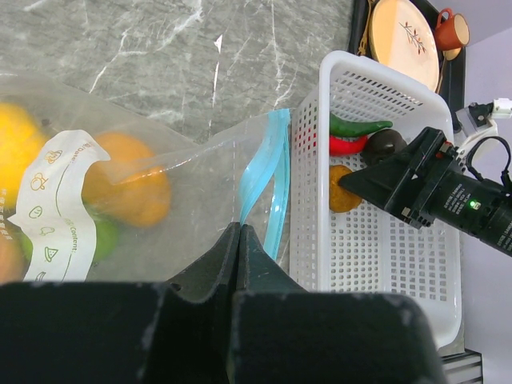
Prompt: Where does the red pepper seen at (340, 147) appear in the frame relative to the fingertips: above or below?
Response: Above

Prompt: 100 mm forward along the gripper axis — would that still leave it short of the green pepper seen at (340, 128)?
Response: Yes

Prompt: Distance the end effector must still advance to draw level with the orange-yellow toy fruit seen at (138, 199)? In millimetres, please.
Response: About 111 mm

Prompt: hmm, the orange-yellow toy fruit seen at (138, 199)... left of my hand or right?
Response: Left

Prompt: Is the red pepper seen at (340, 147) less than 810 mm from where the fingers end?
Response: Yes

